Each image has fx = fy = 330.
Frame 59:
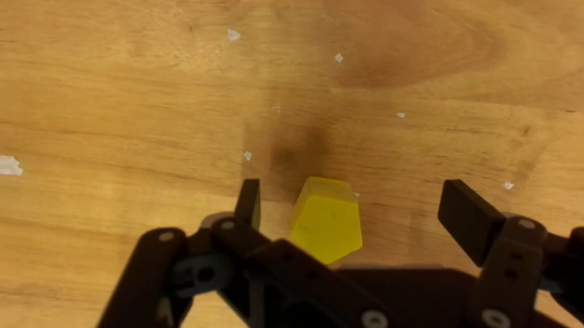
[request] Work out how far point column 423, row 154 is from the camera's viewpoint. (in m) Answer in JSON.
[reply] {"value_m": 0.208}
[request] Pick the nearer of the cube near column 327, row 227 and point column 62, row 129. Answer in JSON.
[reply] {"value": "cube near column 327, row 227"}
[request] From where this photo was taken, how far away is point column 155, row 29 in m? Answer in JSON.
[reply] {"value_m": 0.198}
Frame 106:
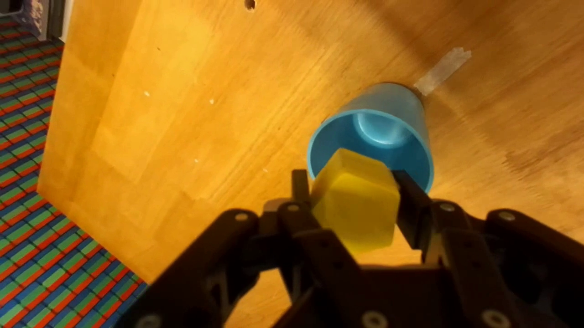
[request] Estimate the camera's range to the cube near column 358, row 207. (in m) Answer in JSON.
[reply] {"value_m": 0.141}
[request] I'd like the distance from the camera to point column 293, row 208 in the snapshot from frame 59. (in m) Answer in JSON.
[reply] {"value_m": 0.207}
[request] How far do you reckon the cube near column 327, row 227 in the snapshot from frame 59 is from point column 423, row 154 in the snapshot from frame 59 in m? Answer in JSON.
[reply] {"value_m": 0.079}
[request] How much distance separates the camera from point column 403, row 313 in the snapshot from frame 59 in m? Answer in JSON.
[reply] {"value_m": 0.080}
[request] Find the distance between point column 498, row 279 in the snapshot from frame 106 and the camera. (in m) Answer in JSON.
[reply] {"value_m": 0.081}
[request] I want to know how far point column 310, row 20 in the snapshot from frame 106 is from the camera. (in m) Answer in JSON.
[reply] {"value_m": 0.260}
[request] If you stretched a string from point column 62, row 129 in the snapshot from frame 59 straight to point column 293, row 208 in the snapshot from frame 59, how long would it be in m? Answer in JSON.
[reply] {"value_m": 0.157}
